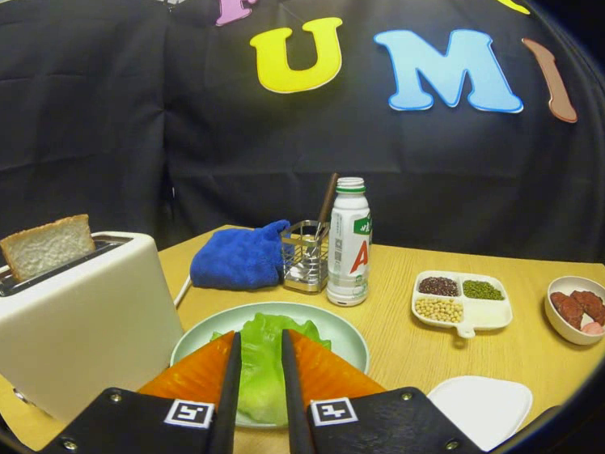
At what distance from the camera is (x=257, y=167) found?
0.821 m

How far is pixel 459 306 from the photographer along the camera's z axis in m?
0.317

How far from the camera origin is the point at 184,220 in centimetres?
103.1

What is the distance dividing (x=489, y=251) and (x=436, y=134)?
1.210 feet

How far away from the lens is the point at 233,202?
89.8cm

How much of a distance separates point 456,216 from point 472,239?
0.084 m

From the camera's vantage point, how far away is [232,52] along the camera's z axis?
29.42 inches

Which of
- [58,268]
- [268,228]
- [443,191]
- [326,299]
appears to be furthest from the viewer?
[443,191]

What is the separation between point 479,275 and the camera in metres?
0.384

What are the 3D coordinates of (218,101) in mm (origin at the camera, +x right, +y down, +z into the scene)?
(-285, -522, 821)

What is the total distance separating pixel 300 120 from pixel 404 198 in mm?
389

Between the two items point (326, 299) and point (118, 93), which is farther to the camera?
point (118, 93)

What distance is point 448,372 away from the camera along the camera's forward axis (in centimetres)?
21.8

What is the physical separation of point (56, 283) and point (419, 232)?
0.716 meters

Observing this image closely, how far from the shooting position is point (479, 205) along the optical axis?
0.564 m

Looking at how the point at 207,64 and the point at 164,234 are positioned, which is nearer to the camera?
the point at 207,64

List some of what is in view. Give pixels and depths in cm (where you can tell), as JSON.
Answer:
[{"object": "bare white tray", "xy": [479, 409]}, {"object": "wooden table", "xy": [420, 352], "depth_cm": 26.3}, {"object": "white bottle", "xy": [349, 243], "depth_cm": 35.5}, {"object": "wire utensil holder", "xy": [306, 255]}, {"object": "pale green plate", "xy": [347, 333], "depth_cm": 27.7}, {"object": "cream toaster", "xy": [79, 324], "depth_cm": 13.0}]

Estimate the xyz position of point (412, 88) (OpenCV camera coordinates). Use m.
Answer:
(0.301, -0.408, 0.560)
